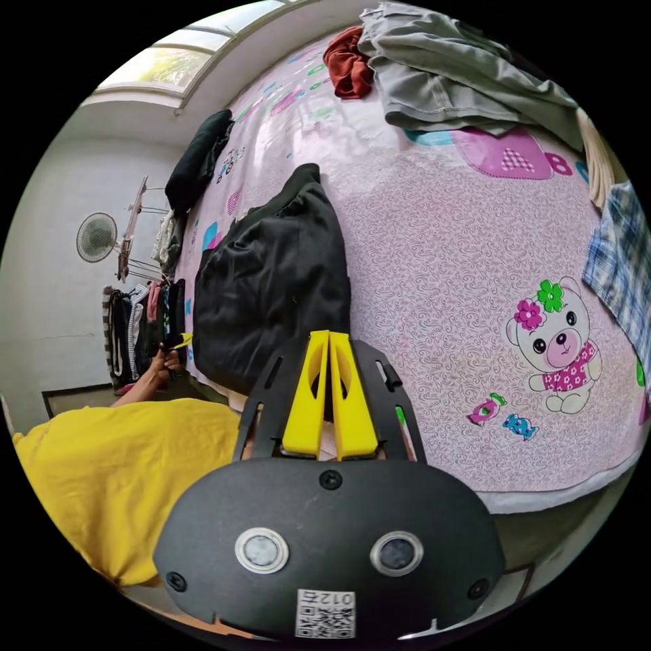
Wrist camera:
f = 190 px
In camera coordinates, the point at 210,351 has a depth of 32 centimeters.
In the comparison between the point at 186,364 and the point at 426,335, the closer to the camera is the point at 426,335.
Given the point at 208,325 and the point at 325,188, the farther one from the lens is the point at 208,325.
